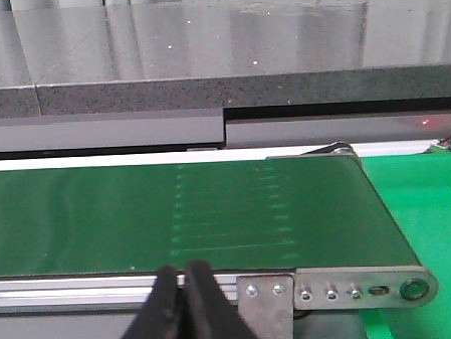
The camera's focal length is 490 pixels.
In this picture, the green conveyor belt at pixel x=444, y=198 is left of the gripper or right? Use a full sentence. In this image, the green conveyor belt at pixel x=444, y=198 sits on the gripper's right.
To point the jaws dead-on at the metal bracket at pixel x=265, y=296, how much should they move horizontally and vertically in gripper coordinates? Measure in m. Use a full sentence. To line the gripper up with the metal bracket at pixel x=265, y=296 in its own frame, it should move 0.048 m to the right and 0.105 m down.
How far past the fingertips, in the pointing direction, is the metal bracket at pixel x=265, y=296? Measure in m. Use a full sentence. In the gripper's forward direction, the gap from the tips to the metal bracket at pixel x=265, y=296 measures 0.152 m.
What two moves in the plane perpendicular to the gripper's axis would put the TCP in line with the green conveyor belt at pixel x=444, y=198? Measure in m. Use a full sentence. To center the green conveyor belt at pixel x=444, y=198 on the tool axis, the gripper moves 0.245 m to the right and 0.122 m down.
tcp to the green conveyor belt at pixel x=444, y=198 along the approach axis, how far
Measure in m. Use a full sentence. The approach depth from the fingertips to the green conveyor belt at pixel x=444, y=198 is about 0.333 m.
